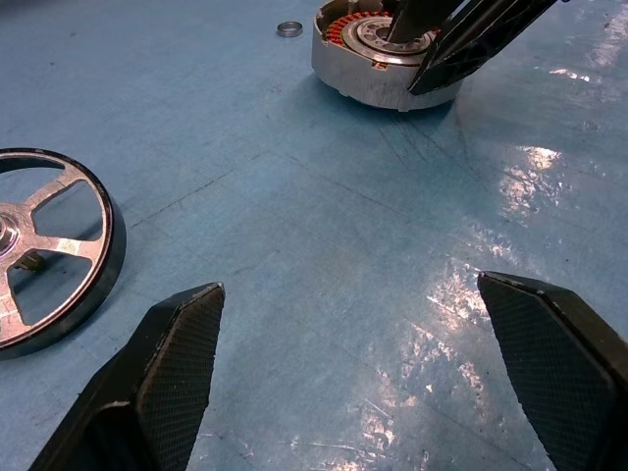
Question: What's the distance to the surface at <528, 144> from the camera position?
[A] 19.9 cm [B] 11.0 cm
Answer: [A] 19.9 cm

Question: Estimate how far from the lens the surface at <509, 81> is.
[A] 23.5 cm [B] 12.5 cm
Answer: [A] 23.5 cm

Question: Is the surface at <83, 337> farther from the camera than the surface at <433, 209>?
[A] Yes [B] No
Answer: [B] No

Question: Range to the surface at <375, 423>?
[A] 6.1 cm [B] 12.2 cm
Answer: [B] 12.2 cm

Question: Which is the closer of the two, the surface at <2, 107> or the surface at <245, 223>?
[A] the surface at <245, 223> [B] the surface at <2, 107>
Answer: [A] the surface at <245, 223>

